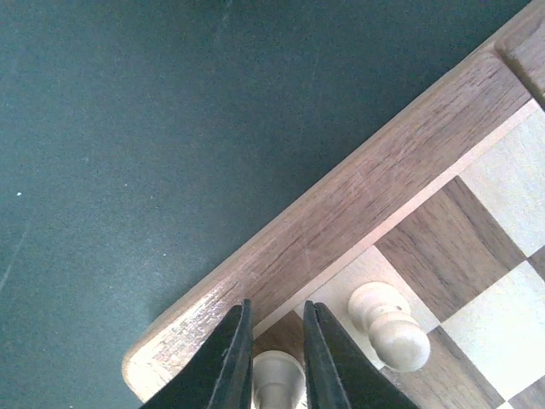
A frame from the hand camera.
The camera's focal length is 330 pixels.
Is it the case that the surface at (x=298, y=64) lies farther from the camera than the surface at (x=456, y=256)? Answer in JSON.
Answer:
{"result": true}
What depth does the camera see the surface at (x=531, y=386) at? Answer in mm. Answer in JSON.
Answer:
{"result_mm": 95}
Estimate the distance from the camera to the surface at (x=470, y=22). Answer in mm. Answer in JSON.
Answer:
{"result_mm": 110}
